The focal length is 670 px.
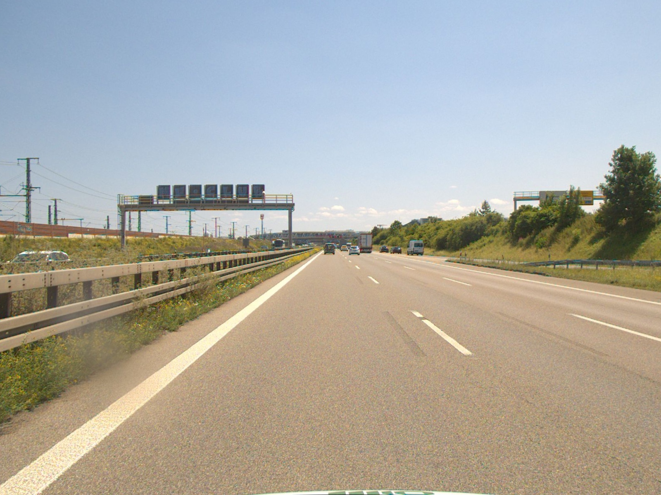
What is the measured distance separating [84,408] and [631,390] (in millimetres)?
5585

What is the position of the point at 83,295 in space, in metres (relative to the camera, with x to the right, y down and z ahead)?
(-3.89, 0.72, 10.58)

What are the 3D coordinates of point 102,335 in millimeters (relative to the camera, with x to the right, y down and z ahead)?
(-2836, 1047, 8376)

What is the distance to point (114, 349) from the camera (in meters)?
8.19

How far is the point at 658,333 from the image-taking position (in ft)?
39.2

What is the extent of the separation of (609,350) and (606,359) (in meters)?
0.88

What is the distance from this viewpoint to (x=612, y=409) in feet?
20.7

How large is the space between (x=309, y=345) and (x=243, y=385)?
3.00 metres

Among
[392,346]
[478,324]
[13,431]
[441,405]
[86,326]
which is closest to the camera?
[13,431]

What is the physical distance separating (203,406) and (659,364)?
602 cm

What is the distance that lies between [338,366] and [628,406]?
3.48 meters

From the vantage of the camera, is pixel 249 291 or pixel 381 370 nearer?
pixel 381 370

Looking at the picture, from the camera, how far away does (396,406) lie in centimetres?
637

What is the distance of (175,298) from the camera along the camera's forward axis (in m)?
14.1

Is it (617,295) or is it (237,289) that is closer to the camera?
(237,289)

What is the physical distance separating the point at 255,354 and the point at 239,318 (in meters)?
4.57

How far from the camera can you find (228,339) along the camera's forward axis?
35.6ft

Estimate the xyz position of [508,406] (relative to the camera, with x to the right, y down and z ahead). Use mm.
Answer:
(1720, 1463, 6407)

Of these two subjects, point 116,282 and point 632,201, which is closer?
point 116,282

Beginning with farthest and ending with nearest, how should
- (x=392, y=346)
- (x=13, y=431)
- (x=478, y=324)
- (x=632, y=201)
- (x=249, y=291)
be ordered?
(x=632, y=201) → (x=249, y=291) → (x=478, y=324) → (x=392, y=346) → (x=13, y=431)

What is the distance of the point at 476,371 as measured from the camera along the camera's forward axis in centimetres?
816

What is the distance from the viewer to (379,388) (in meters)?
7.24

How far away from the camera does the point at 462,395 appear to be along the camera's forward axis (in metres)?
6.87
